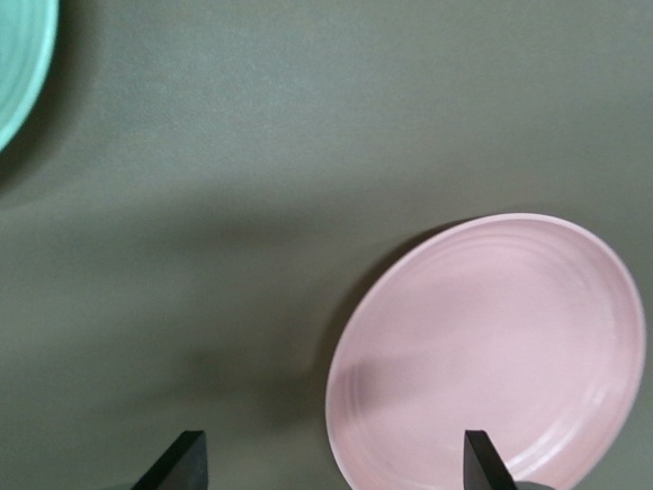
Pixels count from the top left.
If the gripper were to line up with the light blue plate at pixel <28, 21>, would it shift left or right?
left
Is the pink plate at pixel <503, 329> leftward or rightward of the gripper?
right
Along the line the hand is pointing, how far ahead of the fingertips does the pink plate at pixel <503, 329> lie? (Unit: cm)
10.3 centimetres
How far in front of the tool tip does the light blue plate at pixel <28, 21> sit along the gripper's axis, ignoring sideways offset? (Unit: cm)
1.6 centimetres
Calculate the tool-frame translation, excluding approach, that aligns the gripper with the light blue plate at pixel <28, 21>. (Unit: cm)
11.8 centimetres to the left, 15.8 centimetres up
